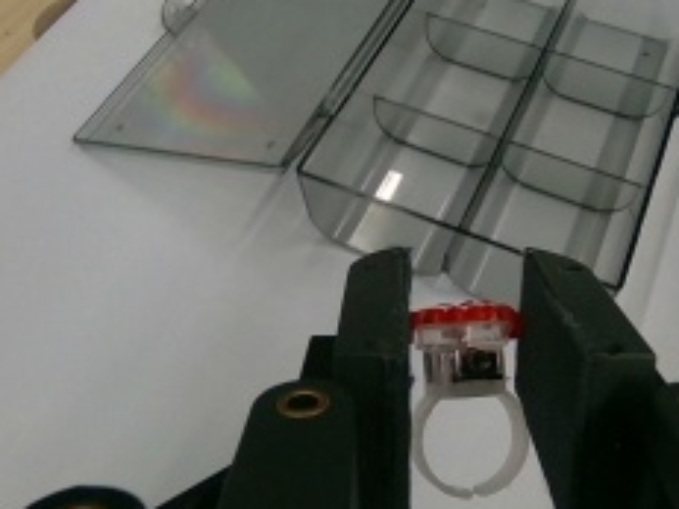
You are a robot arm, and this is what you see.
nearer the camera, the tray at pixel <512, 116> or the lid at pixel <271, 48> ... tray
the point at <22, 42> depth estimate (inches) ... 15.2
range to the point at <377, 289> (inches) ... 3.7
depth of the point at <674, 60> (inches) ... 11.4
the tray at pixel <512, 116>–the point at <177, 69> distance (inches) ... 6.5
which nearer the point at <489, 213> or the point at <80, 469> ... point at <80, 469>
